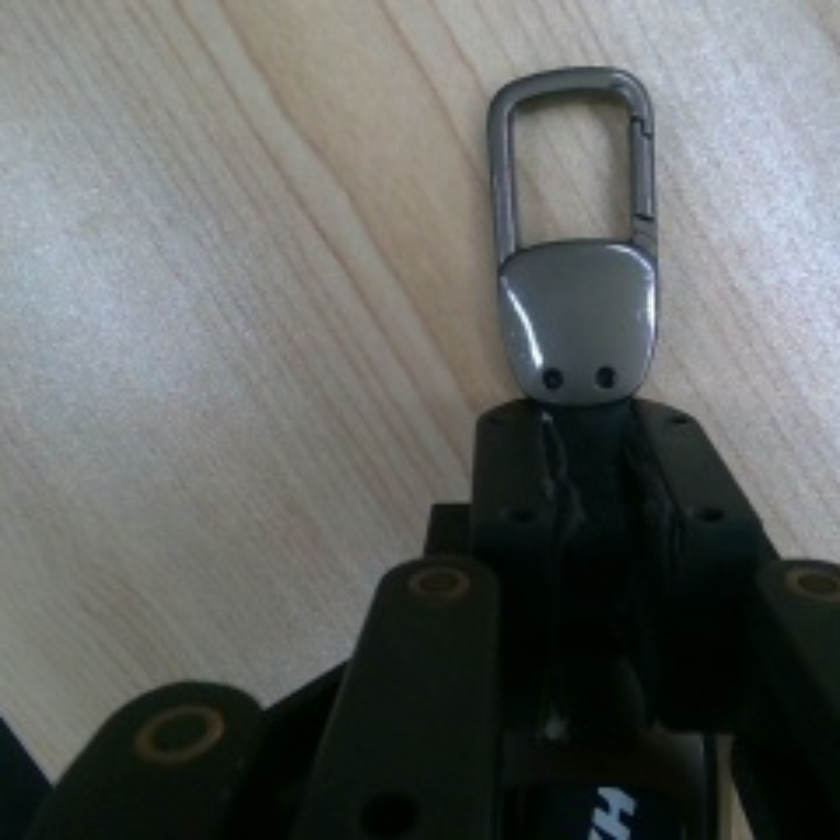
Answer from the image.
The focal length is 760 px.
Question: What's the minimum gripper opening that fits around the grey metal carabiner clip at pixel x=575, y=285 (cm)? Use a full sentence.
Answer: The real-world width of the grey metal carabiner clip at pixel x=575, y=285 is close to 2.0 cm.

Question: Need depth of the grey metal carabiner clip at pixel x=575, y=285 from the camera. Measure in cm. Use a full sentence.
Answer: Looking through the camera, the grey metal carabiner clip at pixel x=575, y=285 is about 8.8 cm away.

